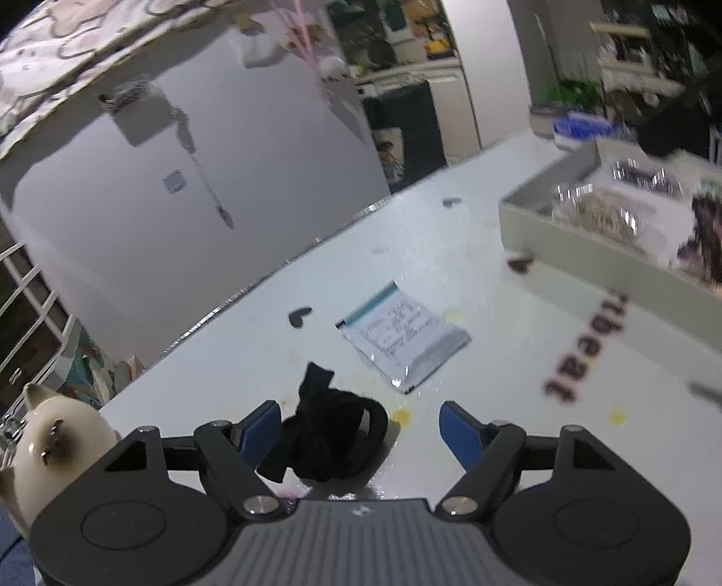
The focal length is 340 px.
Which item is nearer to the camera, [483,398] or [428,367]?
[483,398]

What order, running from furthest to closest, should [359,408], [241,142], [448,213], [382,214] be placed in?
[241,142] > [382,214] > [448,213] > [359,408]

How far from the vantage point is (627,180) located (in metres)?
0.331

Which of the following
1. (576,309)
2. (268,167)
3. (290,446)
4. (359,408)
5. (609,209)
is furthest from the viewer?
(268,167)

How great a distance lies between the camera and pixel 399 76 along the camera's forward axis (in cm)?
190.3

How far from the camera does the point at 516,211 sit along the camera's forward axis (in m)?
0.270

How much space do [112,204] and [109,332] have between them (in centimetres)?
38.4

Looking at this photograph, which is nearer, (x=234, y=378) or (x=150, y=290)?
(x=234, y=378)

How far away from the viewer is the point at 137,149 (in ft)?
2.167

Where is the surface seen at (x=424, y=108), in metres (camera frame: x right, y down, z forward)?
(0.273, -0.928, 1.172)

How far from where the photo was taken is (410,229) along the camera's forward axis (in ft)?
1.304

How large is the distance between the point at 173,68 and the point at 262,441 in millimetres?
1007

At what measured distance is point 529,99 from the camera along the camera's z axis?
1326 millimetres

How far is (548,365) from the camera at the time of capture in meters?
0.211

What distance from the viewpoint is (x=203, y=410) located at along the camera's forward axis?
0.284 meters

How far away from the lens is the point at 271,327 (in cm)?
34.2

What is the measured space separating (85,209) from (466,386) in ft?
3.229

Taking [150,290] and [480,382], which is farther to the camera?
[150,290]

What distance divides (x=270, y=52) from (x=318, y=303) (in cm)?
90.5

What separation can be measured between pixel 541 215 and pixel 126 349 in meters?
1.098

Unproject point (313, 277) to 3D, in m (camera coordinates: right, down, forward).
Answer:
(-0.054, -0.060, 0.384)

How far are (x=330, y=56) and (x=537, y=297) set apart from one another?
40.25 inches

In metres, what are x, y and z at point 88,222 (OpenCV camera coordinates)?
(-0.739, -0.292, 0.659)
